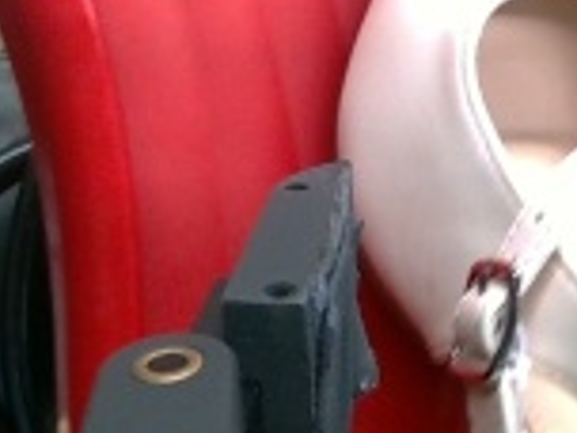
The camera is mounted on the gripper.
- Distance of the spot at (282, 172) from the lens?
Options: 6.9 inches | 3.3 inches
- 6.9 inches
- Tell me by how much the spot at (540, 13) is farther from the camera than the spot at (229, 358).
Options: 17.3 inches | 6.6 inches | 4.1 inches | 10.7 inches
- 4.1 inches
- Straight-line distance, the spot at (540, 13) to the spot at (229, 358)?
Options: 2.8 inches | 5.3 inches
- 5.3 inches
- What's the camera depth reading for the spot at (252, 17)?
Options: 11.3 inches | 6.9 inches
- 6.9 inches
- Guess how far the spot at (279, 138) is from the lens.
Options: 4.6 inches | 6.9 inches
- 6.9 inches
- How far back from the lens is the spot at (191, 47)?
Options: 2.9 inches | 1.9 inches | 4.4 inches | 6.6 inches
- 6.6 inches
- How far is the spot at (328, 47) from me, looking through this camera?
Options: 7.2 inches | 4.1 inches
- 7.2 inches
